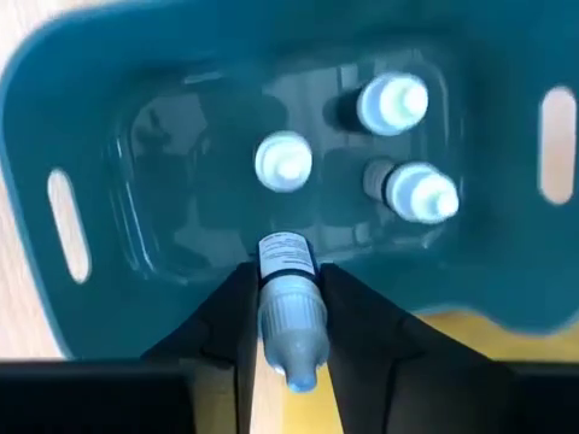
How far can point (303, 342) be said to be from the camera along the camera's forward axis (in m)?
0.082

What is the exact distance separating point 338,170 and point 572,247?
78mm

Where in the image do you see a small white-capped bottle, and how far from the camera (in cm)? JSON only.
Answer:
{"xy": [290, 306], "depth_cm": 8.8}

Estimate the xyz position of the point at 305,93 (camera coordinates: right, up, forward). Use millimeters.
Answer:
(6, 47, 149)

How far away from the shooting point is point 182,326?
0.068 m

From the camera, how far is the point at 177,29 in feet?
0.328

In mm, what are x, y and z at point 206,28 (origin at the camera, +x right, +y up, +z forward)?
(-22, 51, 103)

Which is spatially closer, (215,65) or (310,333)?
(310,333)

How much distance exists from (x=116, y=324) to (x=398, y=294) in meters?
0.097

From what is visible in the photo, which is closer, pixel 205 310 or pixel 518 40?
pixel 205 310

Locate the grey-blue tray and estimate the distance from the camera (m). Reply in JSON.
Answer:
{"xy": [111, 109], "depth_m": 0.134}

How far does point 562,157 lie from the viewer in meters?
0.128

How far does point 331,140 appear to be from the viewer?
0.154 metres

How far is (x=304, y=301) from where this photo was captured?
0.293 feet

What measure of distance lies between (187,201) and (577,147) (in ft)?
0.417

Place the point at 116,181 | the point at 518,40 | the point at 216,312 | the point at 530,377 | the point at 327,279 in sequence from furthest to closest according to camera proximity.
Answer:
the point at 116,181
the point at 518,40
the point at 327,279
the point at 216,312
the point at 530,377

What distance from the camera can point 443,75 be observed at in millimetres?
151

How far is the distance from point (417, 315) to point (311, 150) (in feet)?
0.232

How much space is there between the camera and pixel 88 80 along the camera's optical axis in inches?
4.34
